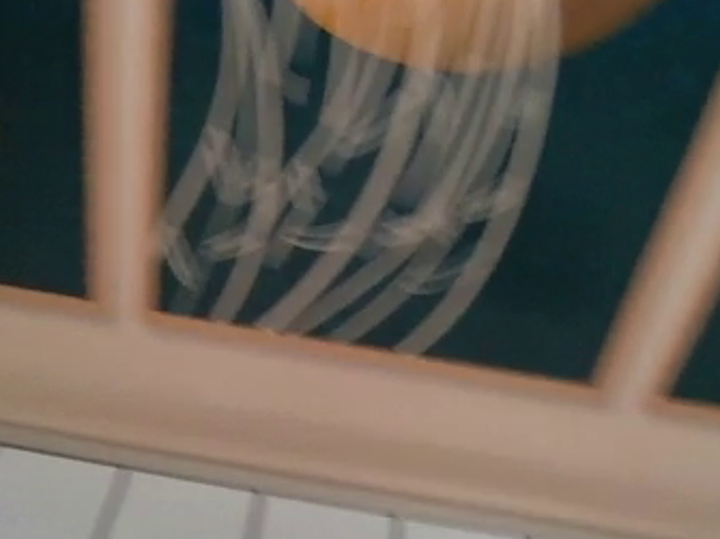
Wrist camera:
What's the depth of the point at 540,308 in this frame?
around 0.562 metres
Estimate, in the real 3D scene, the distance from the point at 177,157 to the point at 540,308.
around 0.249 metres
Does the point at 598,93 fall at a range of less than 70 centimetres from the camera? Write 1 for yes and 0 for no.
1
